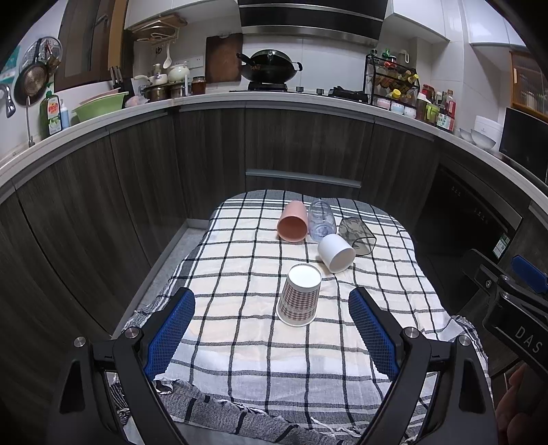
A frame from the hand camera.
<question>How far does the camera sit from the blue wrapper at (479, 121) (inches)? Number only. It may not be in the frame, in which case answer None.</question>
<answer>None</answer>
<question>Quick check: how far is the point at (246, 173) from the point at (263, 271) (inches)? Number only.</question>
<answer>28</answer>
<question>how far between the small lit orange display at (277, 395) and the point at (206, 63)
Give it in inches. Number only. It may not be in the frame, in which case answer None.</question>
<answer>None</answer>
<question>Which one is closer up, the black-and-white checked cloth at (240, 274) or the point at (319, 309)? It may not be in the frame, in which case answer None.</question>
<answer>point at (319, 309)</answer>
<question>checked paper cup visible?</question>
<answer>yes</answer>
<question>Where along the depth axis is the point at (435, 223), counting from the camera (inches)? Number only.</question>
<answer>33</answer>
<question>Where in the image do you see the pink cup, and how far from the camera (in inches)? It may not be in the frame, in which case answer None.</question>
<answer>(292, 225), 20 in</answer>
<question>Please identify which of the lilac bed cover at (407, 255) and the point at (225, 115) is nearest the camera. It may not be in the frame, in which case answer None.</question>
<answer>None</answer>
